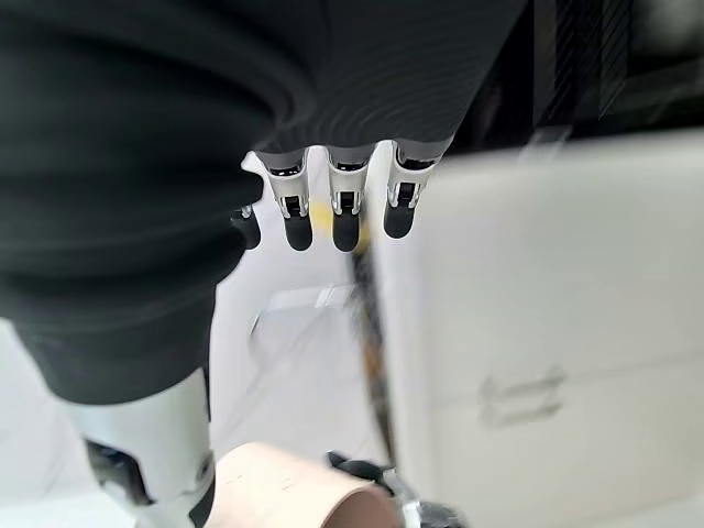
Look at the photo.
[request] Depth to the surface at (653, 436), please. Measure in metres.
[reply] 0.631 metres
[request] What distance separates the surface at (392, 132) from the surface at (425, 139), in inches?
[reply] 0.5 inches
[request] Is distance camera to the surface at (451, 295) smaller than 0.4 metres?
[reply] nope
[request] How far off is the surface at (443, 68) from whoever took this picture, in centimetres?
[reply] 7.0 centimetres
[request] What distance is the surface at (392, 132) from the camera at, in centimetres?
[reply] 8.7 centimetres
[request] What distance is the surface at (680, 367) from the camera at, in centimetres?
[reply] 58.1 centimetres
